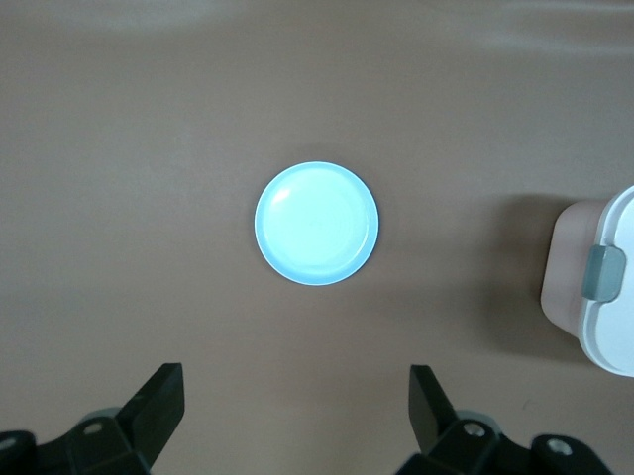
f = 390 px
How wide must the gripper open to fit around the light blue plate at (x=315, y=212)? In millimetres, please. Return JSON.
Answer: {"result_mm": 185}
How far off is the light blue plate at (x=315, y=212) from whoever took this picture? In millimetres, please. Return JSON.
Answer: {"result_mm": 589}
